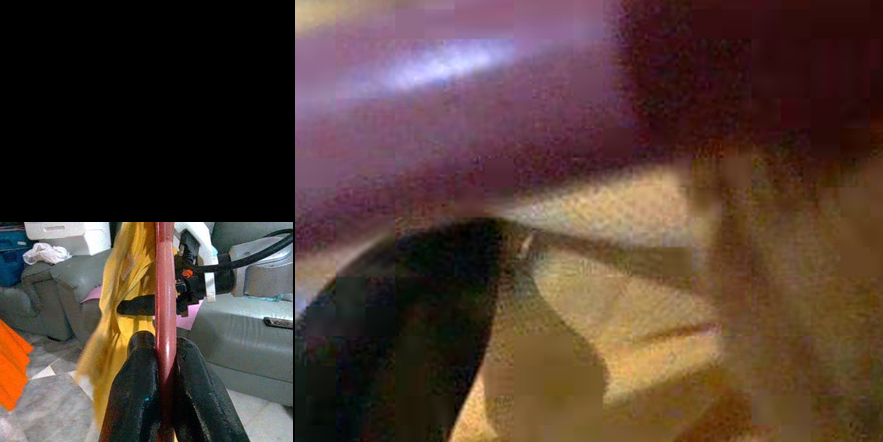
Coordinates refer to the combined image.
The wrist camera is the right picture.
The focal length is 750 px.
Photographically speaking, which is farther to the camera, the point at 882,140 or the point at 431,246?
the point at 431,246

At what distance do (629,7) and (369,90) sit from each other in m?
0.021

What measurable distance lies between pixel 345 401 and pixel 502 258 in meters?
0.033

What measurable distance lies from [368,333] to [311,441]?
0.011 m

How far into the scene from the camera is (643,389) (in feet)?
0.333

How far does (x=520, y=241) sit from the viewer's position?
94 mm

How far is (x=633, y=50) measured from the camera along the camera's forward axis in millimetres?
55

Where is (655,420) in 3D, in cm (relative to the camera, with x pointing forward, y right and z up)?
(9.9, 0.9, -2.6)

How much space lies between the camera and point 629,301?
9.8 centimetres

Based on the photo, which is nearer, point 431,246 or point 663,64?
point 663,64

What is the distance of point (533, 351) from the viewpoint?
0.107 meters

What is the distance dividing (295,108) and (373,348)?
22 mm

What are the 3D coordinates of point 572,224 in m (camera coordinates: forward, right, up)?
(0.072, -0.001, 0.000)

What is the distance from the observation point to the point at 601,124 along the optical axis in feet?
0.189

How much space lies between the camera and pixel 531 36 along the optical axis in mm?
57

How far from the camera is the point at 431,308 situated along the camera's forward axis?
0.076 metres
